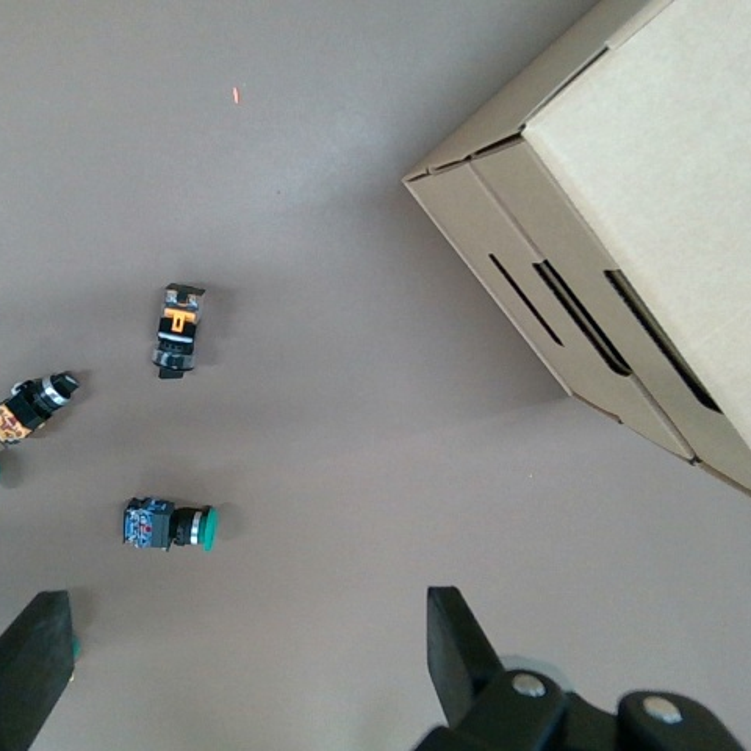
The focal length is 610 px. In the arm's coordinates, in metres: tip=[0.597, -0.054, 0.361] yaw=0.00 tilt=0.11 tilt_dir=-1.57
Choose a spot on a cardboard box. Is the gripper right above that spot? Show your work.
Cardboard box: pixel (610, 194)
Where the gripper would land: (272, 352)
Gap right in the picture ≈ 0.146 m
Gap up in the picture ≈ 0.111 m
Picture right, in the arm's axes = (cos(yaw), sin(yaw)) = (cos(0.00), sin(0.00)) = (1.000, 0.000)
Picture up, in the arm's axes = (-sin(yaw), cos(yaw)) = (0.000, 1.000)
Move = gap right × picture right + gap up × picture up = 0.146 × (1.000, 0.000) + 0.111 × (0.000, 1.000) = (0.146, 0.111) m
Target = tip + move = (0.597, -0.054) + (0.146, 0.111) = (0.743, 0.057) m
Length of the move = √(0.146² + 0.111²) = 0.183 m
Lined up (within 0.02 m)? 0.183 ≥ 0.02, so no
